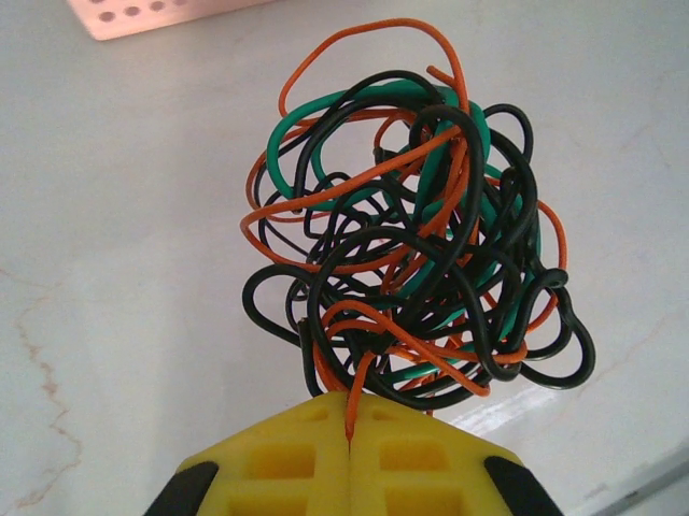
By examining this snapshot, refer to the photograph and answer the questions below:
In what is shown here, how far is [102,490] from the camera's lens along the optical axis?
0.760 ft

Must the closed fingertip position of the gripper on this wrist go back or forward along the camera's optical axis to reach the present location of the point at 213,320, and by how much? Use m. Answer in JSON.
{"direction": "forward", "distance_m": 0.162}

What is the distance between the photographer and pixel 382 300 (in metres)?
0.103

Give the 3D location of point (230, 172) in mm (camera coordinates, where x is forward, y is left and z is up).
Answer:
(271, 73, 55)

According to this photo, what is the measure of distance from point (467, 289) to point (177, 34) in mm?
279

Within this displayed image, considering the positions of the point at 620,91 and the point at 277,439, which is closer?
the point at 277,439

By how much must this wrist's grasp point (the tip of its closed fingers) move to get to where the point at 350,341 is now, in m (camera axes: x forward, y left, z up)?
(0.009, 0.000, 0.015)

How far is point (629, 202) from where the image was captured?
323 millimetres

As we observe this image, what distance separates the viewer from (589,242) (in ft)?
1.020

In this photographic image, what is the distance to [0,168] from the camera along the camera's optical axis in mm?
247

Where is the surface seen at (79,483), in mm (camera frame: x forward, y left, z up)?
(230, 146, -124)

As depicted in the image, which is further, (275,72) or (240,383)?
(275,72)

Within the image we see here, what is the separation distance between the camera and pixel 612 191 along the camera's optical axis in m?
0.321

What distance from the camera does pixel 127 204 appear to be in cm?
25.7

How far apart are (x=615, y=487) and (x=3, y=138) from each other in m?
0.451

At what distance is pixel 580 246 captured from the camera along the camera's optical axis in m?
0.309

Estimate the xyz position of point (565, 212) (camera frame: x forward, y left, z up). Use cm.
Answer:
(31.1, -16.3, 3.3)

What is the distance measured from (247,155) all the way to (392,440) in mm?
237

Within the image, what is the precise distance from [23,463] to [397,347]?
0.242 m

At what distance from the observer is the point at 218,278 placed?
0.260 meters

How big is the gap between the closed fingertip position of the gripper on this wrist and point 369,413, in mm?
14

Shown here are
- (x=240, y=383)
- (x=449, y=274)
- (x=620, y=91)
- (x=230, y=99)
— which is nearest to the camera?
(x=449, y=274)

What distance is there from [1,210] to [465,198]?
0.270m

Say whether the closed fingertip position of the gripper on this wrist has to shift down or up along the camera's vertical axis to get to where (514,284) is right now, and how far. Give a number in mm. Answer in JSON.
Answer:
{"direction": "up", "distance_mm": 29}

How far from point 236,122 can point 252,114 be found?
12mm

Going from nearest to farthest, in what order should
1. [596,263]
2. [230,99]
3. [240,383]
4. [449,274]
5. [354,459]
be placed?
[354,459] < [449,274] < [240,383] < [230,99] < [596,263]

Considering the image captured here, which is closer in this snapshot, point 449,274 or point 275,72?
point 449,274
